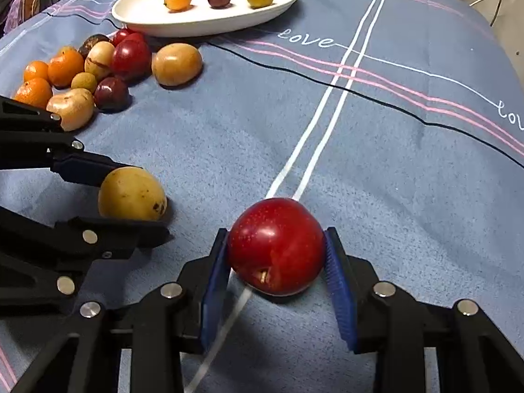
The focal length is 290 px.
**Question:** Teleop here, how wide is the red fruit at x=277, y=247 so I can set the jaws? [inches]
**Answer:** roughly 1.5 inches

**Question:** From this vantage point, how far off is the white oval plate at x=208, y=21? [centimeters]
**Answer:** roughly 24.7 centimeters

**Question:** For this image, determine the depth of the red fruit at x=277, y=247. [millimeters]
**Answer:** roughly 95 millimeters

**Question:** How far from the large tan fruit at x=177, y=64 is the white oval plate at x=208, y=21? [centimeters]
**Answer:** roughly 6.4 centimeters

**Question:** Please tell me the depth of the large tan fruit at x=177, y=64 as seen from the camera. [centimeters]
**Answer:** roughly 21.8 centimeters

